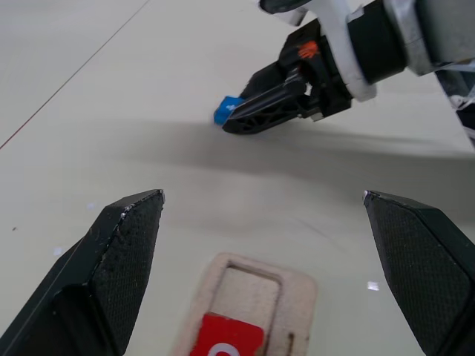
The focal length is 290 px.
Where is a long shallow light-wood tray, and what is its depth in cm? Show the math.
Position in the image: (256, 297)
Endpoints: (192, 303), (311, 323)
Size in pixels = √((311 − 192)² + (323 − 303)²) = 121 px
Physical size ≈ 6.1 cm
Depth = focal length × physical size ÷ size in pixels = 290 × 6.1 ÷ 121 = 14.6 cm
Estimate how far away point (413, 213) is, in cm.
7.4
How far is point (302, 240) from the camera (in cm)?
17.6
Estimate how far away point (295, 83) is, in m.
0.19
